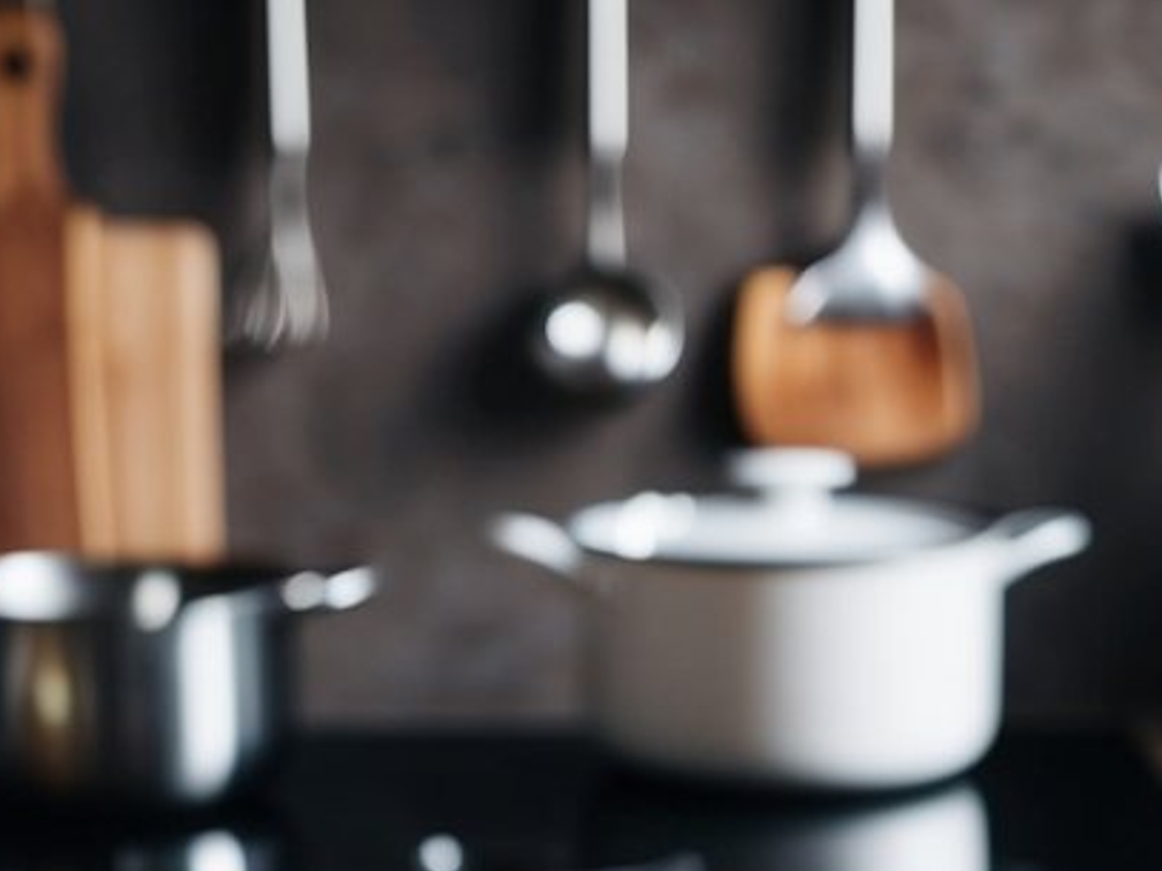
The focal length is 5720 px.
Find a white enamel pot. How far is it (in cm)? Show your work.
Position in the image: (795, 621)
Edge pixels: (495, 538), (1003, 635)
Size in pixels = sqrt((1003 - 495)**2 + (635 - 538)**2) = 517 px
Actual size ~ 22.9 cm
Distance = focal length * actual size / size in pixels = 5720 * 22.9 / 517 = 253.4 cm
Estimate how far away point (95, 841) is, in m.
2.520
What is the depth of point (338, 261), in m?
2.791
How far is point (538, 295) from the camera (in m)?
2.791
